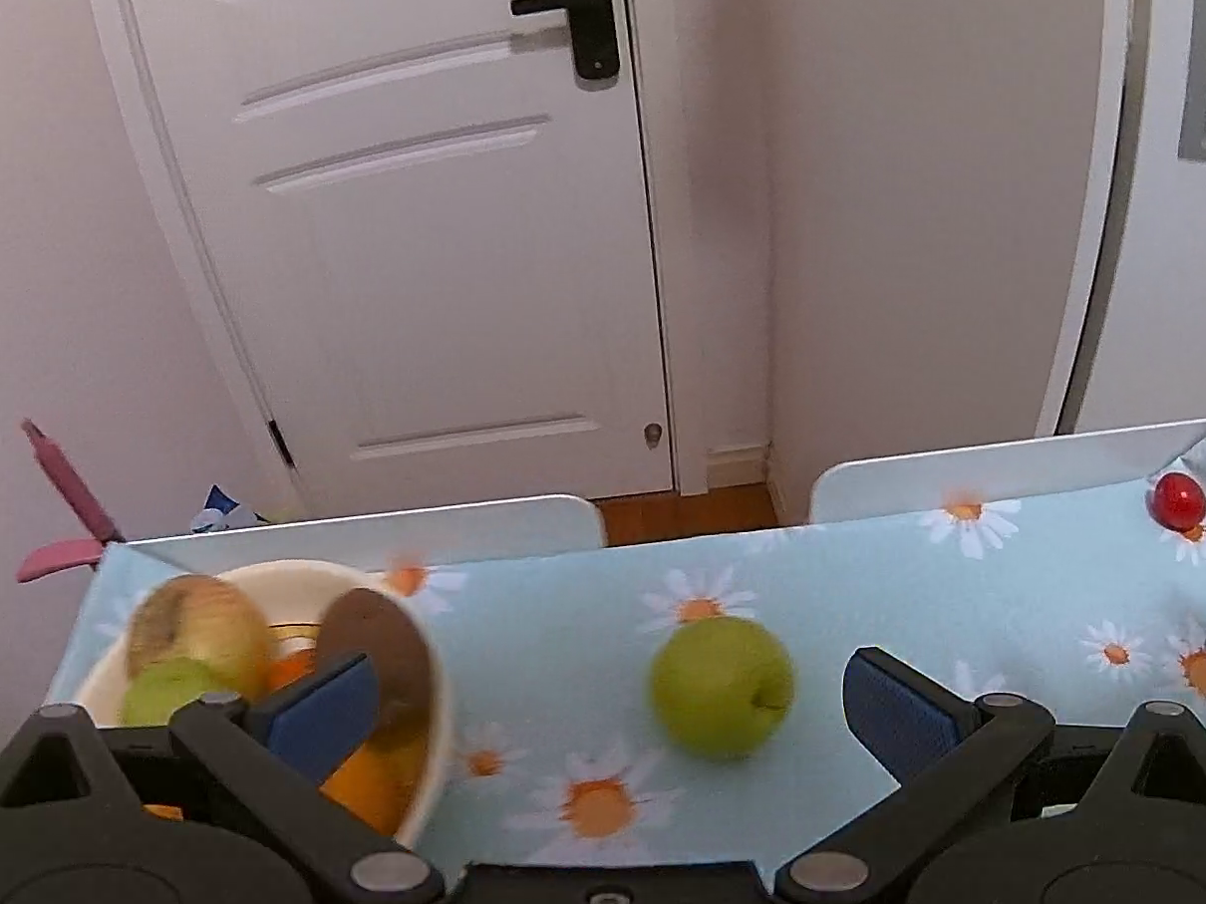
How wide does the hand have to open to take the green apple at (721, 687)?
5.3 centimeters.
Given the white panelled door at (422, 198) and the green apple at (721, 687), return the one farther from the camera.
The white panelled door.
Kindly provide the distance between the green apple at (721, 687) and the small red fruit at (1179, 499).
28.2 centimeters.
